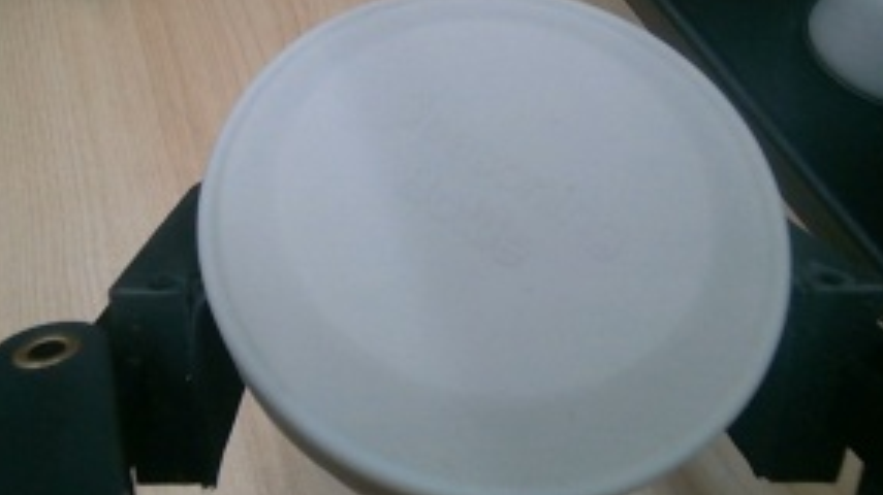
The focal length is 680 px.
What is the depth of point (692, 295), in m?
0.067
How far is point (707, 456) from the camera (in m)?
0.184
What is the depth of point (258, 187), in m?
0.072
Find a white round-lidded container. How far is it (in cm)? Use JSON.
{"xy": [494, 242], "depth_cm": 7.0}
